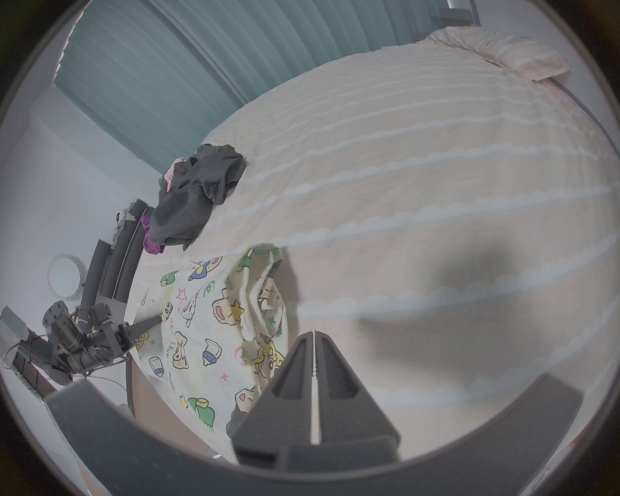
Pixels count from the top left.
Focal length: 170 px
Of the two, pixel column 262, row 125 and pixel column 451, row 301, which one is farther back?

pixel column 262, row 125

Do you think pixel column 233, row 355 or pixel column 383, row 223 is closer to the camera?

pixel column 233, row 355

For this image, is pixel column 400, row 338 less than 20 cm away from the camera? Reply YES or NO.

YES

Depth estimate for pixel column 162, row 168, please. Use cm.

about 158.3 cm

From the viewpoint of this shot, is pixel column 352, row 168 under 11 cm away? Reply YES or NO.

NO

